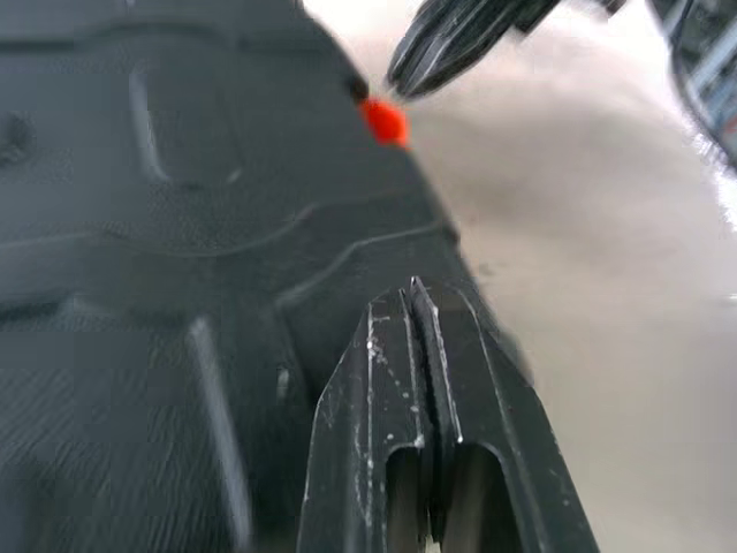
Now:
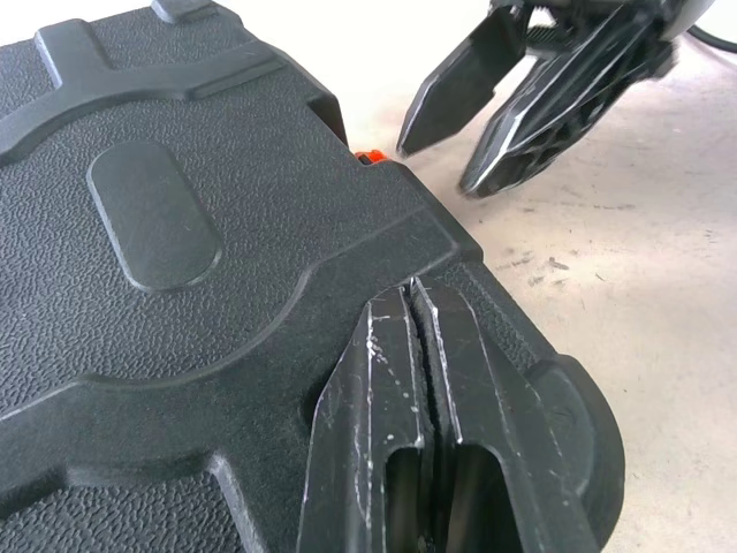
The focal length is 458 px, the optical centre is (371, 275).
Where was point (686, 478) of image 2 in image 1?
hidden
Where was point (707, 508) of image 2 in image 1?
hidden
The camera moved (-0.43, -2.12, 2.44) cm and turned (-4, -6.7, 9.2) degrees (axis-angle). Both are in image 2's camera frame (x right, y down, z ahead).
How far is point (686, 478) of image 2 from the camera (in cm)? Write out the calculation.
Same point in image 1: hidden, so can't triangulate
Estimated depth ≈ 12.4 cm
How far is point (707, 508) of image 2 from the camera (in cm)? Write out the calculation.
Same point in image 1: hidden, so can't triangulate
Estimated depth ≈ 12.0 cm
